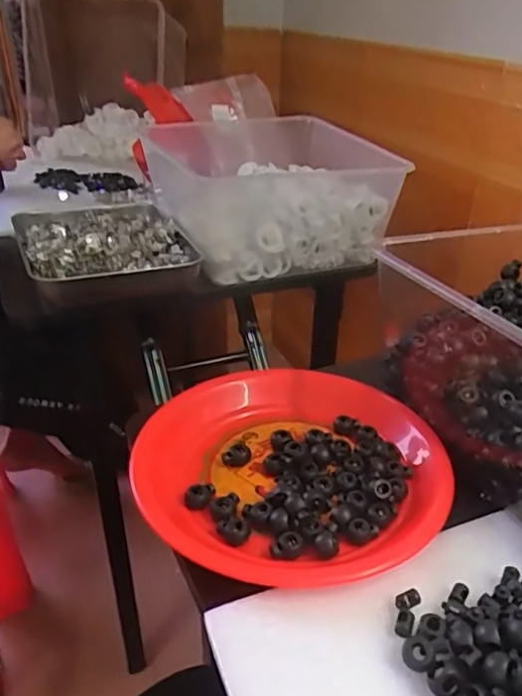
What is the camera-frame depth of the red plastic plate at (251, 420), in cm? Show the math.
Edge pixels: (129, 478), (454, 478)
True span across the view ≈ 24.8 cm
Span in pixels = 454 − 129 = 325 px
Focal length ≈ 580 px
Depth = focal length × true span / span in pixels = 580 × 24.8 / 325 = 44.3 cm
